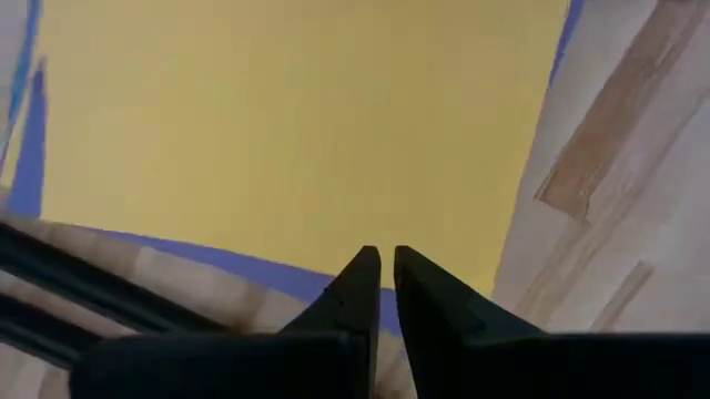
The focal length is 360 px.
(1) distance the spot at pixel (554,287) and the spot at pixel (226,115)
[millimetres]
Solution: 258 mm
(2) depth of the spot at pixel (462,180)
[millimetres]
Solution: 243 mm
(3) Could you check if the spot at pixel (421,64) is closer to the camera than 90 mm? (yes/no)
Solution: no
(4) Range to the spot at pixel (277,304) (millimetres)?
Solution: 267 mm
